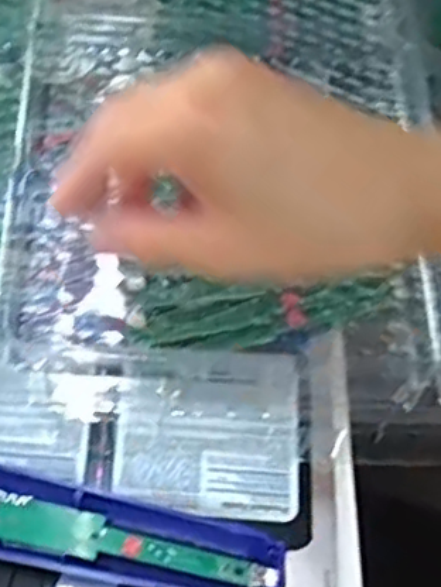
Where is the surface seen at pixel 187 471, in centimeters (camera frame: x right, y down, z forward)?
(-1.6, 8.1, 38.8)

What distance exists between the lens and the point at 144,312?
412 mm

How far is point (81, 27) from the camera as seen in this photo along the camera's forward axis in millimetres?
517

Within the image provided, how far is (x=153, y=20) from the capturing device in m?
0.517

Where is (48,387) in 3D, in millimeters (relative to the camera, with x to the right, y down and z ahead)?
(-81, 44, 395)

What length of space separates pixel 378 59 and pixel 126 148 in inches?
10.01

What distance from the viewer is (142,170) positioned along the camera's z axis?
0.296 m

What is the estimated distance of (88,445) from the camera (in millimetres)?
385

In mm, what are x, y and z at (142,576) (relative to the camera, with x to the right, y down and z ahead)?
(-33, 119, 353)

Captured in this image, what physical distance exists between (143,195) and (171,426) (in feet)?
0.442

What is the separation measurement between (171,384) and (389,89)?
0.713ft

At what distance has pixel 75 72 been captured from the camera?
511 mm

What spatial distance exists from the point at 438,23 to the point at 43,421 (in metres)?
0.548

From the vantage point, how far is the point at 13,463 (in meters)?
0.384

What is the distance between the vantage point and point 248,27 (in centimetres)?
51.6

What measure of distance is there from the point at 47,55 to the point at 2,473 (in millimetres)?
263

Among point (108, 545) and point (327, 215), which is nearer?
point (327, 215)

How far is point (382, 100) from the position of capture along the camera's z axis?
0.500m
